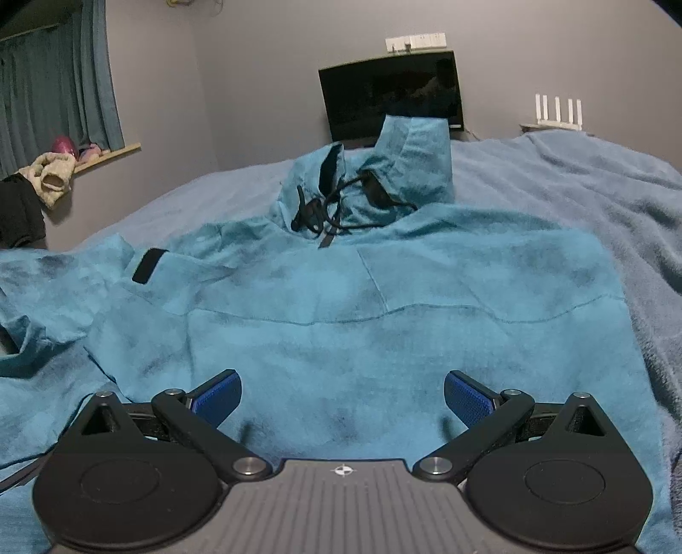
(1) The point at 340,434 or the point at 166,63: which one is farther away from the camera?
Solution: Between the point at 340,434 and the point at 166,63, the one lying at greater depth is the point at 166,63.
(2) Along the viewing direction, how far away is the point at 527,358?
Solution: From the viewpoint of this photo, the point at 527,358 is 0.18 m away.
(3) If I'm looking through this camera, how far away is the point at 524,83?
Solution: In this image, the depth of the point at 524,83 is roughly 1.33 m.
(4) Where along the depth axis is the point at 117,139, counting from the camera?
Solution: In this image, the depth of the point at 117,139 is roughly 1.46 m.
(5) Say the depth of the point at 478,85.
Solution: Looking through the camera, the point at 478,85 is about 1.45 m away.
